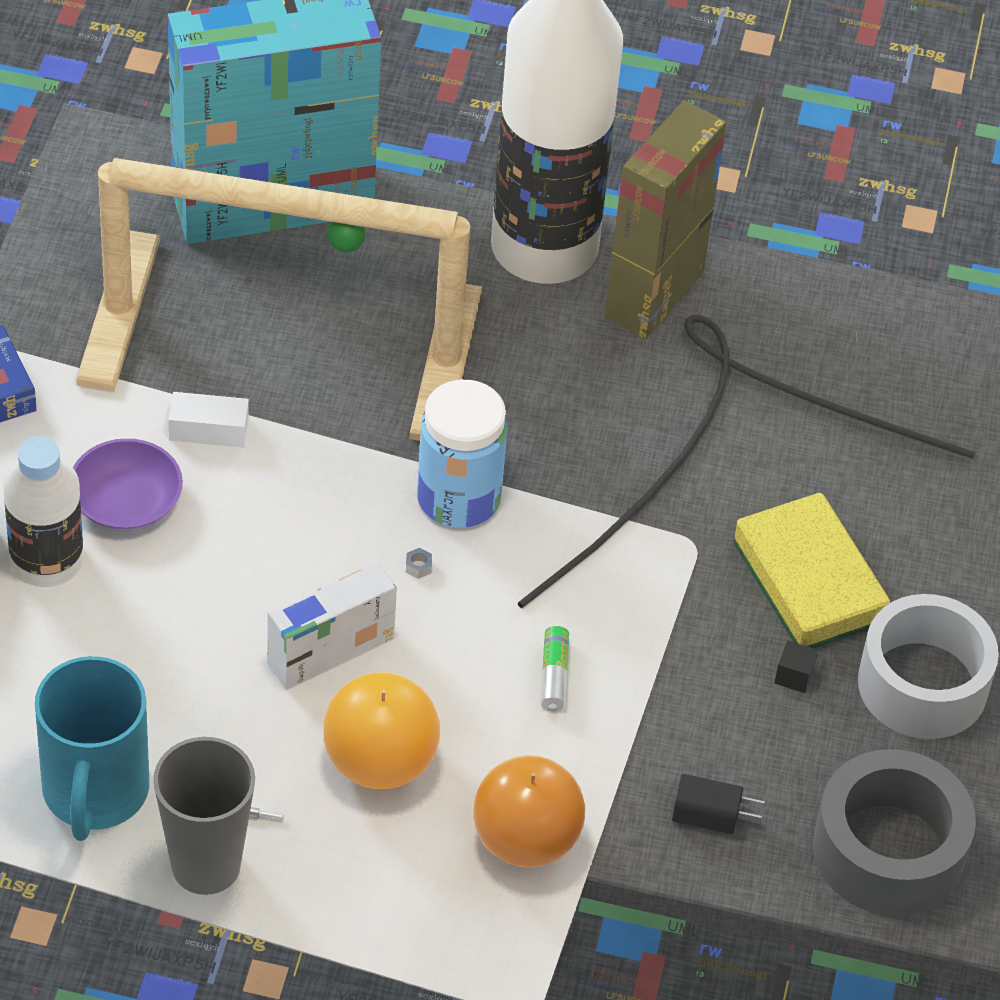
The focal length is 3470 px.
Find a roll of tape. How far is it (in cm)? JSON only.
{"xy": [939, 631], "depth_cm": 257.8}
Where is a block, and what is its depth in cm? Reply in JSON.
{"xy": [208, 419], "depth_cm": 265.3}
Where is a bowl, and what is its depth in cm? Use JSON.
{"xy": [127, 483], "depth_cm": 263.7}
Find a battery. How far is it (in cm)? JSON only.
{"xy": [554, 668], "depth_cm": 253.6}
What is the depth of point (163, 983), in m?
3.06
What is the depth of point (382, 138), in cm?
371.0
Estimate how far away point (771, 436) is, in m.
2.71
